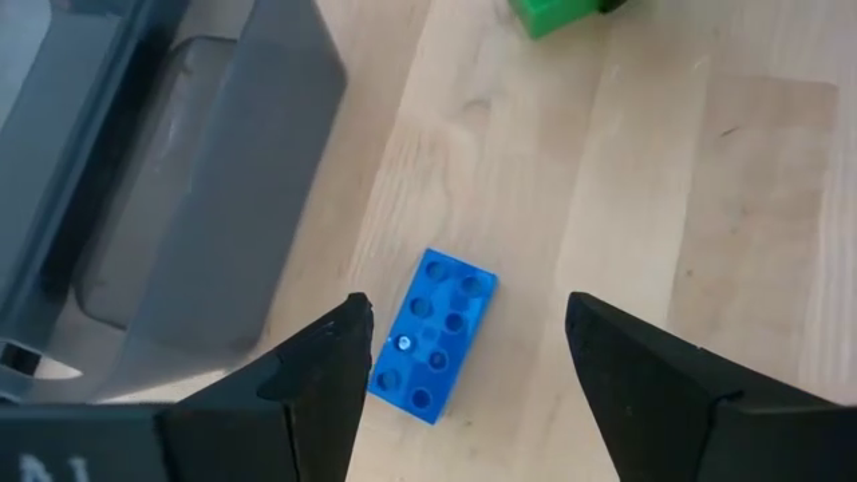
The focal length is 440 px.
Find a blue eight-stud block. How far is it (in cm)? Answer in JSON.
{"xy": [434, 336], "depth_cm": 17.0}
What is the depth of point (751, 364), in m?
0.163
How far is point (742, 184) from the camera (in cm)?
17.7
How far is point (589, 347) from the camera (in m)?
0.094
